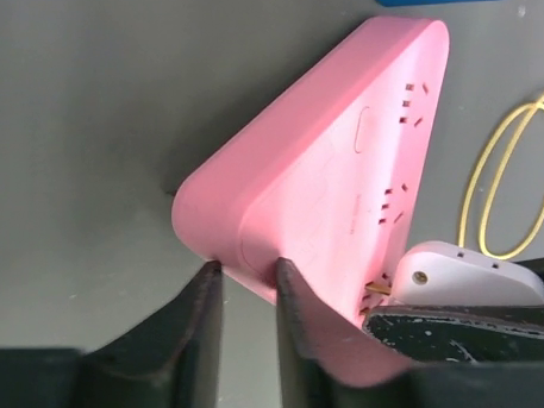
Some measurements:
Order pixel (494, 165) and pixel (388, 31) by distance to the camera: which is closest?
(A) pixel (494, 165) (B) pixel (388, 31)

(B) pixel (388, 31)

So how far away from us is pixel (198, 204) in this picture?
(A) 13.6 centimeters (B) 6.9 centimeters

(A) 13.6 centimeters

Which has the larger depth value, pixel (63, 67) or pixel (505, 100)?
(A) pixel (505, 100) (B) pixel (63, 67)

(A) pixel (505, 100)

Please identify which of pixel (161, 303) and pixel (2, 45) is nearest the camera.
(A) pixel (161, 303) (B) pixel (2, 45)

(B) pixel (2, 45)

